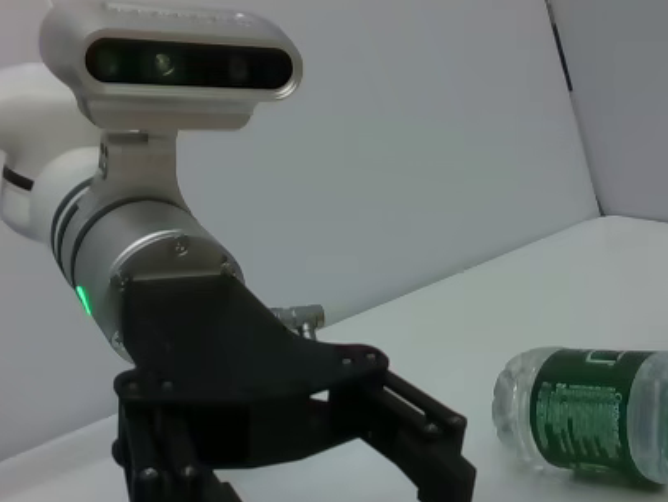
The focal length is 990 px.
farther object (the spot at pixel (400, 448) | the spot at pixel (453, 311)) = spot at pixel (453, 311)
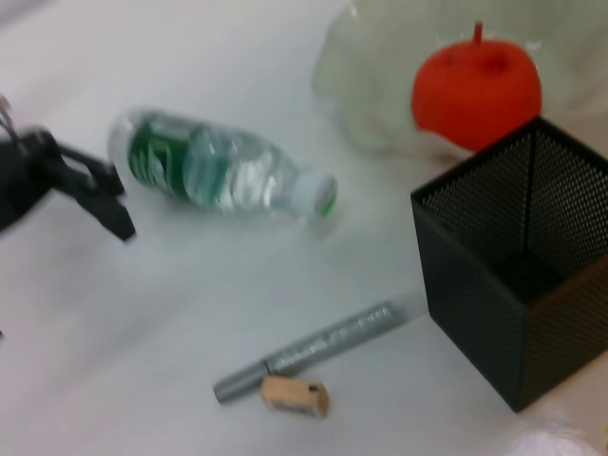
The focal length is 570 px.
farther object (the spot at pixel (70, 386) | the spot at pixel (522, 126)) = spot at pixel (70, 386)
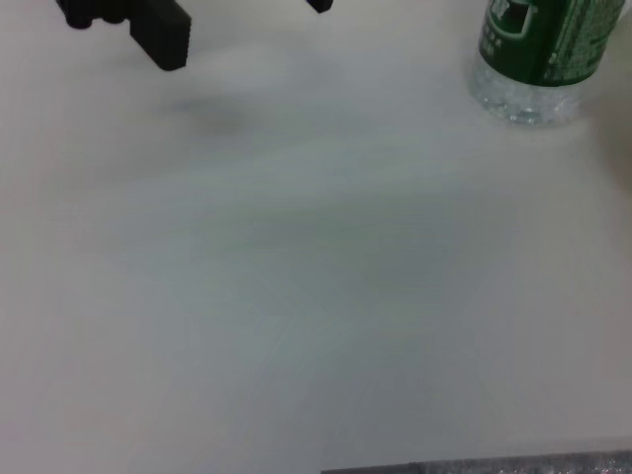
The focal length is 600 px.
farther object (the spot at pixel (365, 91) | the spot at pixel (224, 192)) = spot at pixel (365, 91)
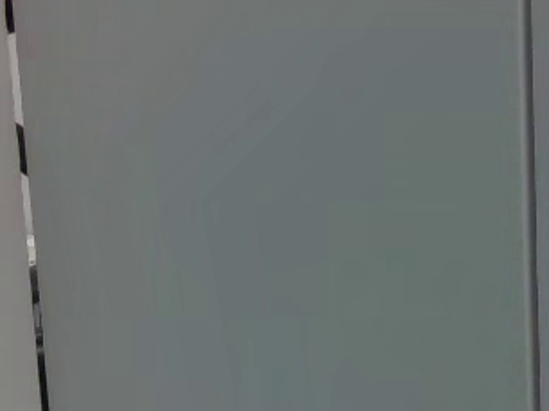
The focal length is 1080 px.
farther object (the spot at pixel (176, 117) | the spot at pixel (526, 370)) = spot at pixel (176, 117)
